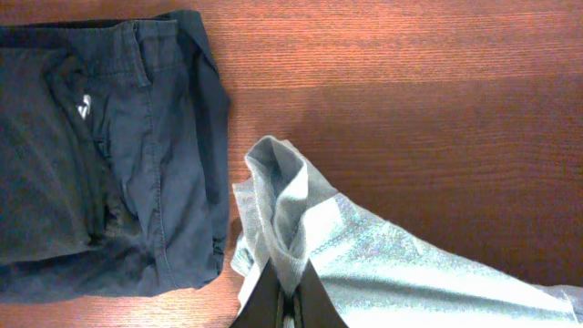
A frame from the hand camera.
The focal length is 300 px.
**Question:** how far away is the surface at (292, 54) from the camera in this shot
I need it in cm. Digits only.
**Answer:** 27.9

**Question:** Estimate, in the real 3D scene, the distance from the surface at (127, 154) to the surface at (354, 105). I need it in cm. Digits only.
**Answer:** 20.6

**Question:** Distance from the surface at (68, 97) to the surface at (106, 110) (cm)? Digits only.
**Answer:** 2.7

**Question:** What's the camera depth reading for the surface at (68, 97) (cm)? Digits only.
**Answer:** 22.6

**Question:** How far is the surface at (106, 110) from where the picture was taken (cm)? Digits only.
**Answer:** 24.5

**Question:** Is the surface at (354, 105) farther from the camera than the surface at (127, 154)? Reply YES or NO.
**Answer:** YES.

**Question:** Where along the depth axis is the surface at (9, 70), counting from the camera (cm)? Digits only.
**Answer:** 21.7

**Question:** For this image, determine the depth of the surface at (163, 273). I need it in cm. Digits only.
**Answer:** 24.6

